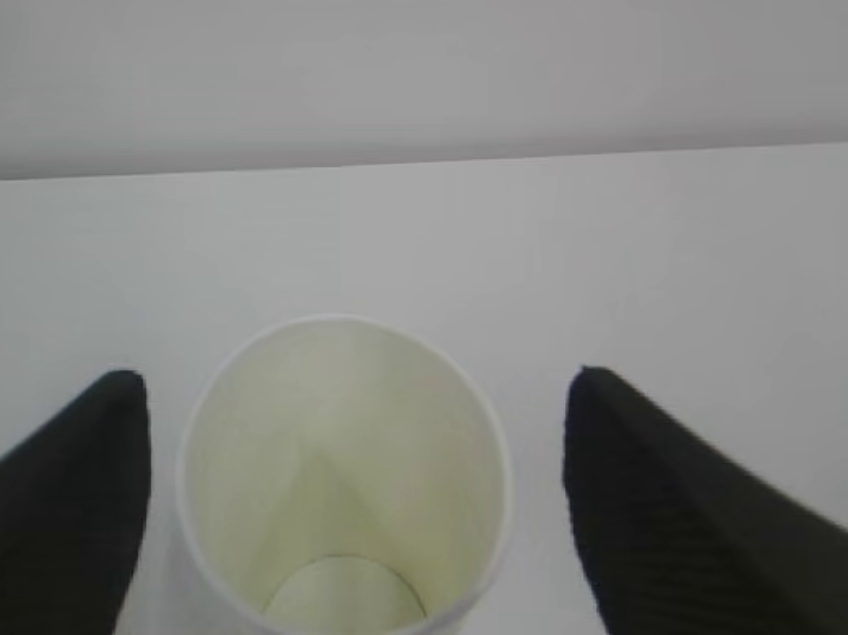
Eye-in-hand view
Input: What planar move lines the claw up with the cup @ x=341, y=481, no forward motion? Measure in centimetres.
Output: 0 cm to the left and 10 cm down should do it.
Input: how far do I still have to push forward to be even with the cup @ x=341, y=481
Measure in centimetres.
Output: I'd say 12 cm.
